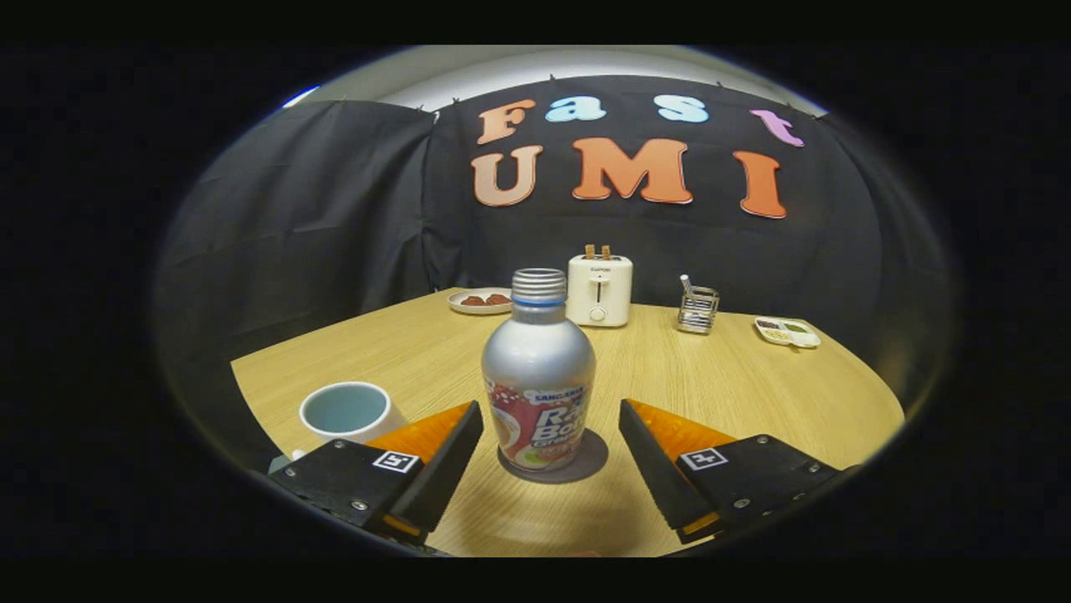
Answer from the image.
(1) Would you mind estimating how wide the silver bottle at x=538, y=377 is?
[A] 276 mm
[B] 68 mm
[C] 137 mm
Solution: [B]
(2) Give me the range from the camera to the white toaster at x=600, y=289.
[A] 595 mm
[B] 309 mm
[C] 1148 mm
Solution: [A]
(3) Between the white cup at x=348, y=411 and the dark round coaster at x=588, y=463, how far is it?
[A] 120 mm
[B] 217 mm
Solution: [B]
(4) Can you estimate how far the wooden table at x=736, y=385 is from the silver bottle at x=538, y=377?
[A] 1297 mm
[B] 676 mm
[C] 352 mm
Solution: [C]
